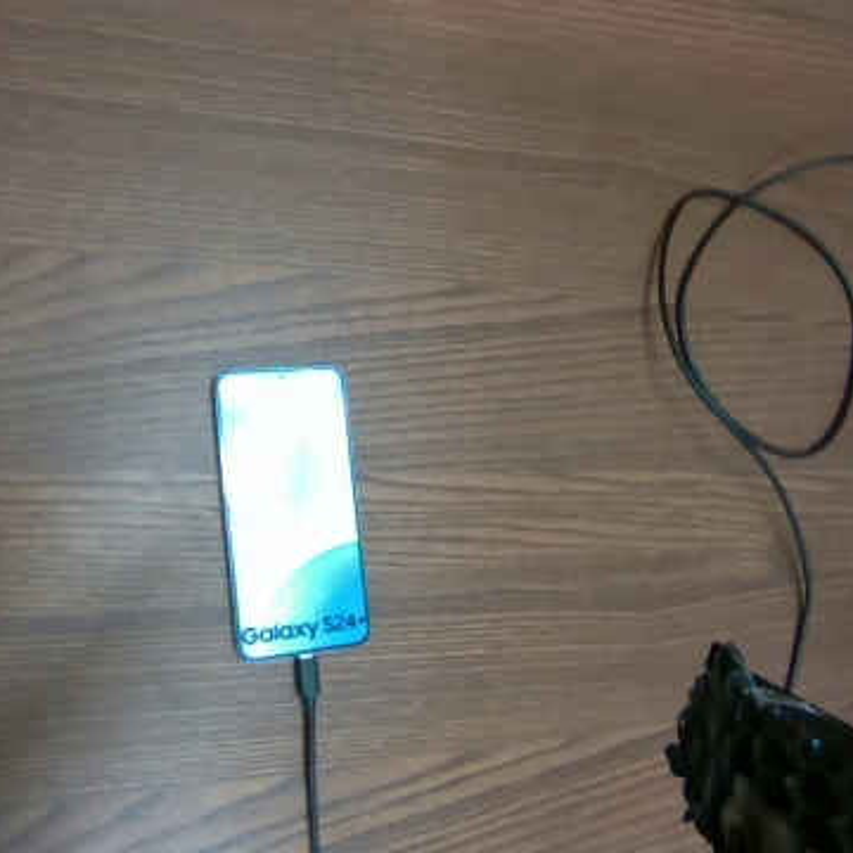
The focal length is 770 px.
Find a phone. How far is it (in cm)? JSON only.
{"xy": [280, 406], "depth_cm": 43.3}
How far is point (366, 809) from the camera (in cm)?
42.7
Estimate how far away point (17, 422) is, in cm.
39.7
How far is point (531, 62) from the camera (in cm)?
53.4
